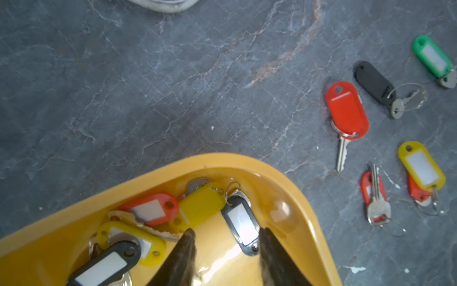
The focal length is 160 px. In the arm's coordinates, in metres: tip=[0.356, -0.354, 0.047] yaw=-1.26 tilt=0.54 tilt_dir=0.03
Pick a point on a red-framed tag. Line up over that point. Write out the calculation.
Red-framed tag: at (343, 102)
Where the gripper would land: (220, 213)
Offset right in the image ~ 0.108 m
Offset up in the image ~ 0.085 m
Image right, in the arm's axes = (cos(yaw), sin(yaw)) = (cos(-1.26), sin(-1.26)) = (0.306, -0.952)
Image up, in the arm's axes = (-sin(yaw), cos(yaw)) = (0.952, 0.306)
Move = offset right * image right + offset up * image up = 0.108 * (0.306, -0.952) + 0.085 * (0.952, 0.306) = (0.114, -0.077) m
New position = tip + move = (0.356, -0.354) + (0.114, -0.077) = (0.470, -0.431) m
Distance to move = sqrt(0.114**2 + (-0.077)**2) = 0.138 m
Already lined up (within 0.02 m)? 0.138 >= 0.02, so no
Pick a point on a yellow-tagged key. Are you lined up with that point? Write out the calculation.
Yellow-tagged key: at (205, 201)
Where the gripper would land: (220, 213)
Offset right in the image ~ -0.012 m
Offset up in the image ~ 0.009 m
Image right, in the arm's axes = (cos(yaw), sin(yaw)) = (cos(-1.26), sin(-1.26)) = (0.306, -0.952)
Image up, in the arm's axes = (-sin(yaw), cos(yaw)) = (0.952, 0.306)
Move = offset right * image right + offset up * image up = -0.012 * (0.306, -0.952) + 0.009 * (0.952, 0.306) = (0.005, 0.014) m
New position = tip + move = (0.356, -0.354) + (0.005, 0.014) = (0.361, -0.340) m
Distance to move = sqrt(0.005**2 + 0.014**2) = 0.015 m
Lined up (within 0.02 m)? 0.015 < 0.02, so yes
